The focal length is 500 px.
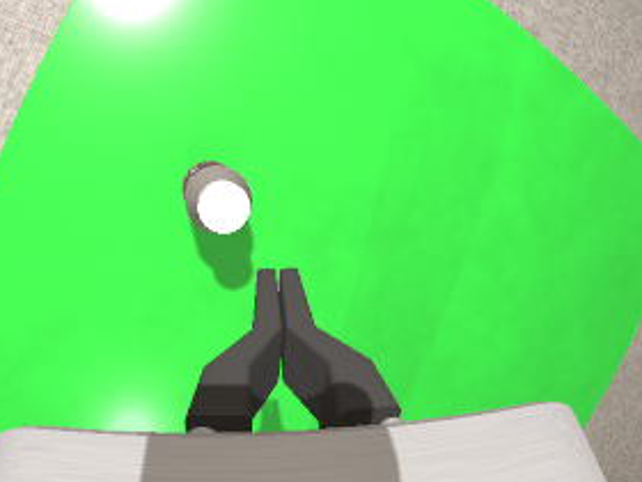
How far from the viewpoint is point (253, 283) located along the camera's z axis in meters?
0.419

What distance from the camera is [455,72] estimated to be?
1.429 ft

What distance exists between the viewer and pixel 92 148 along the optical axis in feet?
1.171

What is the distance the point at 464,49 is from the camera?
17.09 inches

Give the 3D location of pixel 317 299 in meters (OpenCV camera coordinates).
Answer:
(-0.003, 0.052, 0.440)

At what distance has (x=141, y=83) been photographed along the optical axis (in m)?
0.358

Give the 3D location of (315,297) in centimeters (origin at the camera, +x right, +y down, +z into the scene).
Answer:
(-0.5, 5.0, 43.9)

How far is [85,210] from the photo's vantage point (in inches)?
14.37

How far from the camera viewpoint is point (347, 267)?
0.442 m

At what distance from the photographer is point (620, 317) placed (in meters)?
0.578

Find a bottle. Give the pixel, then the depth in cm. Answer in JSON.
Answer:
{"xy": [218, 198], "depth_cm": 28.0}
